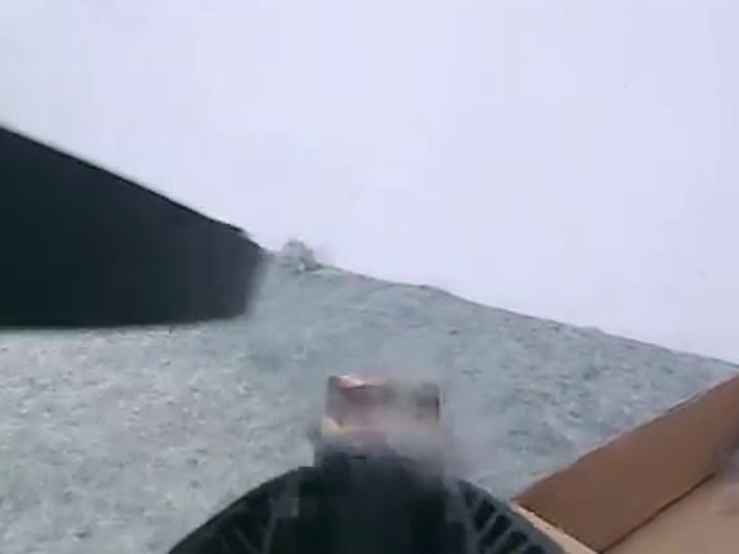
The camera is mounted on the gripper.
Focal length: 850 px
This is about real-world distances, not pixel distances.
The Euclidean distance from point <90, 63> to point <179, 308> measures 60.6 centimeters.
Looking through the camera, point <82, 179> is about 8.7 centimeters away.
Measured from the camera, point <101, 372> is 40.2 centimeters away.
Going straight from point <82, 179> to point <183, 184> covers 56.0 centimeters.
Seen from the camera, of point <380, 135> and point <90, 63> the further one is point <90, 63>.
